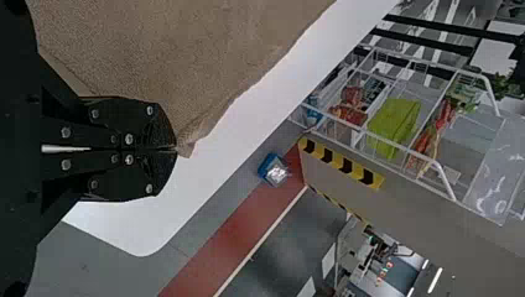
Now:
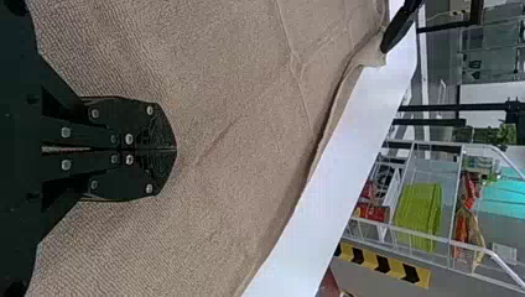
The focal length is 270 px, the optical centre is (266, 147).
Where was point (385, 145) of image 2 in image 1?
[384, 58]
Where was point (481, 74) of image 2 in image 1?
[519, 12]
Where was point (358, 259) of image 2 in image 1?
[327, 158]
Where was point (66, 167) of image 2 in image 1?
on the gripper
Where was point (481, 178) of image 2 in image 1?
[459, 106]
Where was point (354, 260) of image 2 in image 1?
[323, 159]
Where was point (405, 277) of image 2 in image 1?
[362, 179]
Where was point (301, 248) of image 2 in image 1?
[270, 81]
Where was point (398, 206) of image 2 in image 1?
[375, 115]
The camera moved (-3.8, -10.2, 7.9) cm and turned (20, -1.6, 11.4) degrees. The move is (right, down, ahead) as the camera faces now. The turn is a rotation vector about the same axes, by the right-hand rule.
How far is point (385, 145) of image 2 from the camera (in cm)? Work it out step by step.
Same point in image 1: (384, 58)
Lens distortion: small
Without the rotation = (384, 58) rotated by (-20, 1.6, -11.4) degrees = (375, 133)
Disparity in y = 133 − 145 = -12 px
Pixels from centre = 133 − 147 = -14 px
Depth = (focal length × move down − pixels from centre × move ahead) ÷ disparity = (270 × (-10.2) − (-14) × 7.9) ÷ (-12) = (-2754 − (-110.6)) ÷ (-12) = -2643.4 ÷ (-12) = 220.3 cm
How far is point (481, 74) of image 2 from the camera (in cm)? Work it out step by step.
Same point in image 1: (519, 12)
Lens distortion: small
Without the rotation = (519, 12) rotated by (-20, 1.6, -11.4) degrees = (480, 72)
Disparity in y = 72 − 74 = -2 px, too small to triangulate
Depth by eye ≈ 967.0 cm
